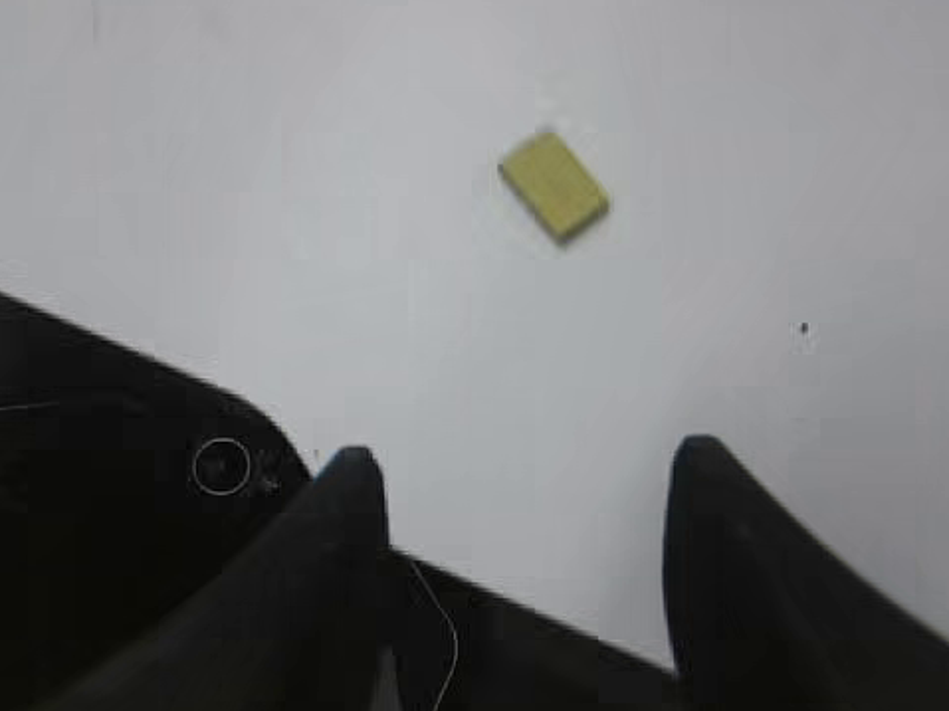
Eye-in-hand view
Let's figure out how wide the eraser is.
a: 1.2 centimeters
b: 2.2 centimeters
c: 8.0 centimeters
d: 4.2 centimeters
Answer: b
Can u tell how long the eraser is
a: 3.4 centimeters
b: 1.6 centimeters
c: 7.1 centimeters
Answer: a
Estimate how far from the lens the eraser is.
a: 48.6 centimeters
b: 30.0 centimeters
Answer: b
